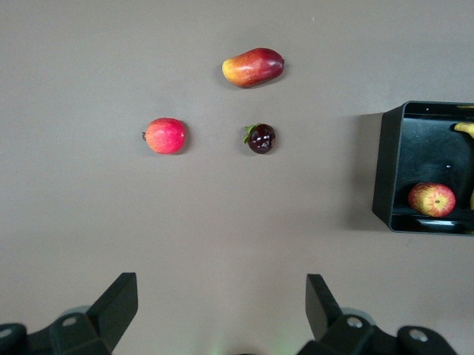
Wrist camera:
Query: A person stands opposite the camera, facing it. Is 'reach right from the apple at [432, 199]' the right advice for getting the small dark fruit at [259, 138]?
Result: Yes
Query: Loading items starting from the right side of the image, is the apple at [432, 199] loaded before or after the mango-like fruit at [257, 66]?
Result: Before
